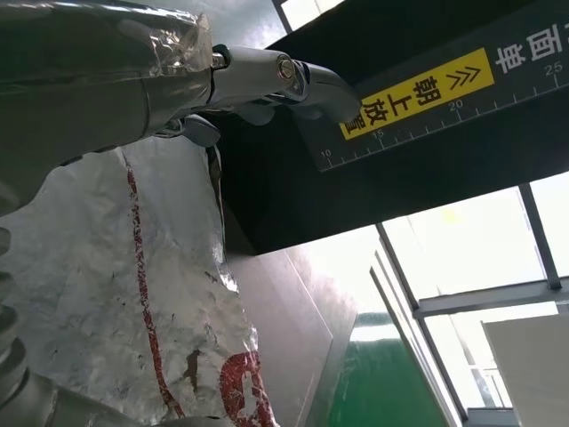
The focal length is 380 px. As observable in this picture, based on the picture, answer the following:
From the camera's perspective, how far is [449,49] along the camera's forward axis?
0.228 metres

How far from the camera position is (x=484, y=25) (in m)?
0.217

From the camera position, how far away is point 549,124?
22.6cm

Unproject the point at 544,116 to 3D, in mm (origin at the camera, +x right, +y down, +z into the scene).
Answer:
(148, -55, 225)

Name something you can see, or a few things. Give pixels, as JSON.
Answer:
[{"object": "parcel", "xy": [134, 284]}]

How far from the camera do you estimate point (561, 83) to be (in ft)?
0.709

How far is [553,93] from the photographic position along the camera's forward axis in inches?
8.64

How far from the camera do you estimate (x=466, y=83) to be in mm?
232

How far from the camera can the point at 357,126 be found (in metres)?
0.267

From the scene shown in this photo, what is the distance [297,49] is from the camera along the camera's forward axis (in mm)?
259
